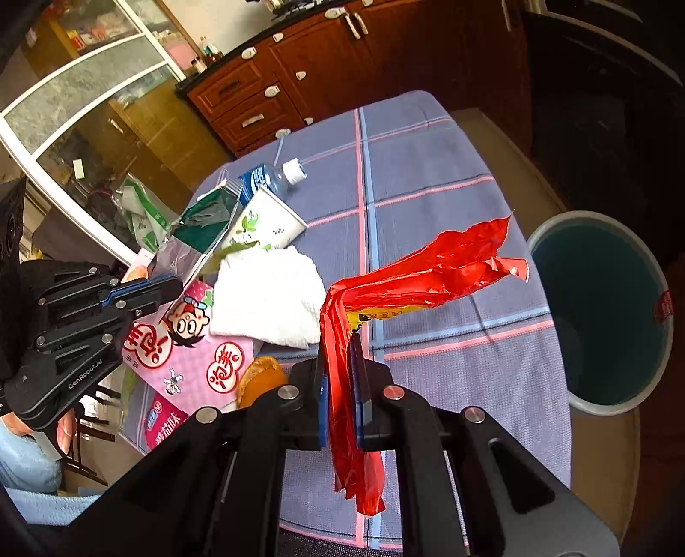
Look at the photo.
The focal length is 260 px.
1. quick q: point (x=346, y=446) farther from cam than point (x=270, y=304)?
No.
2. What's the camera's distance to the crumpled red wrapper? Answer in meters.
0.133 m.
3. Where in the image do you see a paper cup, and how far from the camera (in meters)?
(x=266, y=223), 0.270 m
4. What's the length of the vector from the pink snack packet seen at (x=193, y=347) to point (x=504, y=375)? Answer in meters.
0.248 m.
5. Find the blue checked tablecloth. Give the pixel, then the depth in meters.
(x=428, y=163), 0.284 m
